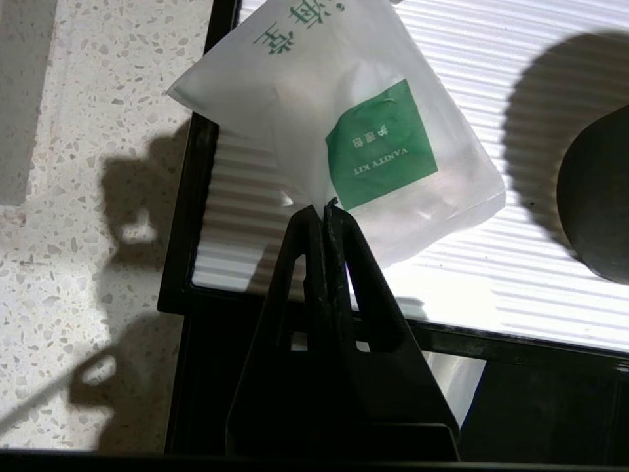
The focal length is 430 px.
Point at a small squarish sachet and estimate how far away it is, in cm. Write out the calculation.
Pixel: (377, 143)
Edge pixels: (302, 189), (417, 47)
Span in the image = √((417 - 302)² + (189 - 47)²) = 183 px
True span ≈ 5.6 cm
Depth = focal length × true span / span in the image = 430 × 5.6 / 183 = 13.2 cm
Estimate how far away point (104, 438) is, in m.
0.19
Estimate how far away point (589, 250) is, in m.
0.15
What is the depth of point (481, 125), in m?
0.16
